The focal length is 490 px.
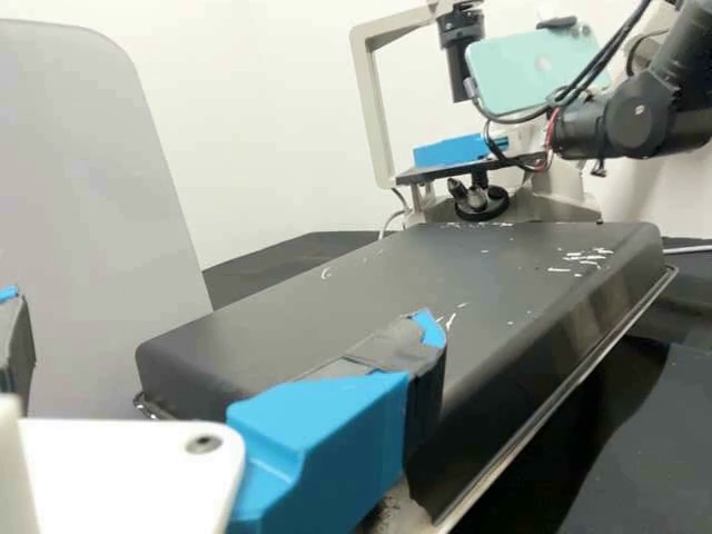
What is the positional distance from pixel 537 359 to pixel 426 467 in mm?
100

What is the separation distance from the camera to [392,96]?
1029mm

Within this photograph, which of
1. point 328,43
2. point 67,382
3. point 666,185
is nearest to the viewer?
point 67,382

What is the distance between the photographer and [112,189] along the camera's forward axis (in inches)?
15.10

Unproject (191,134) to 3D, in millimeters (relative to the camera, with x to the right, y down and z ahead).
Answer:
(-367, -306, 1138)

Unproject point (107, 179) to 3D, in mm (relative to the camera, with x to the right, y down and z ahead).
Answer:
(-186, -68, 381)

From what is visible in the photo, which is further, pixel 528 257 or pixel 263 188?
pixel 263 188

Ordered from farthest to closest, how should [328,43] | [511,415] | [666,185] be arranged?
[328,43]
[666,185]
[511,415]

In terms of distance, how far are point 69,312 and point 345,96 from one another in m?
0.905

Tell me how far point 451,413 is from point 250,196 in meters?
1.101

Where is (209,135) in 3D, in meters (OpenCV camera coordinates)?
(-0.336, -0.312, 1.168)

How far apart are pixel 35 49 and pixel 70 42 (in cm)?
2.7

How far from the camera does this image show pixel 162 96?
1.091m

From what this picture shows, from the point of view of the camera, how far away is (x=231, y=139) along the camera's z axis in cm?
120.6

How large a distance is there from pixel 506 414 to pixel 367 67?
54.2cm

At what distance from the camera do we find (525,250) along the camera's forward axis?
1.317 ft

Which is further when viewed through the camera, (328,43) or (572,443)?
(328,43)

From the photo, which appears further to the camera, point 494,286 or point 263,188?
point 263,188

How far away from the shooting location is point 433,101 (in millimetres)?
974

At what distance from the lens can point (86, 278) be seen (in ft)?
1.202

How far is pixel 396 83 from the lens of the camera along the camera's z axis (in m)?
1.012

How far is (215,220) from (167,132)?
21.8cm

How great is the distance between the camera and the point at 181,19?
1.117m
